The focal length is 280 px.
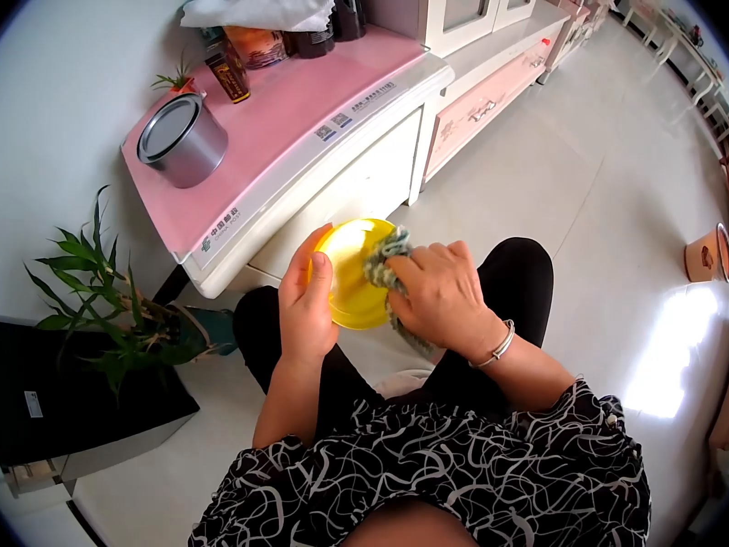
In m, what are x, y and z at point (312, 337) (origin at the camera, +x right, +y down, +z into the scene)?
(-0.046, 0.058, 0.246)

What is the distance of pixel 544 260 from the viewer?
33.7cm

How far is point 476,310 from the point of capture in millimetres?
240

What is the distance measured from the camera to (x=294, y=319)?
0.241 m

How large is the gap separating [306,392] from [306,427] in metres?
0.057

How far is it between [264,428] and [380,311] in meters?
0.200

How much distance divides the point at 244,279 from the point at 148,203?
0.587ft

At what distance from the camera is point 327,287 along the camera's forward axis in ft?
0.808

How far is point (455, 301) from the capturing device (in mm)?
241

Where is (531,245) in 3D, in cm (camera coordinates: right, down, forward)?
(23.7, -4.0, 34.7)

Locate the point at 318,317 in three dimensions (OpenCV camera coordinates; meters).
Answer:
(-0.041, 0.039, 0.245)

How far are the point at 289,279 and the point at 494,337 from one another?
0.198 m

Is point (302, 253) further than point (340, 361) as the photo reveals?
No

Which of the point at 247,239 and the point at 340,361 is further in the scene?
the point at 340,361

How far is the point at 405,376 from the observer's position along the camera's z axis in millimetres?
537

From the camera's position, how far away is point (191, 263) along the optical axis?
265 millimetres

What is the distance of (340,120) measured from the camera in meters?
0.282

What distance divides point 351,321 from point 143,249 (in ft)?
2.359

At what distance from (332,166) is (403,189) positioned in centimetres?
36.5

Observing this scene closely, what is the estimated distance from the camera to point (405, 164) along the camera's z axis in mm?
512
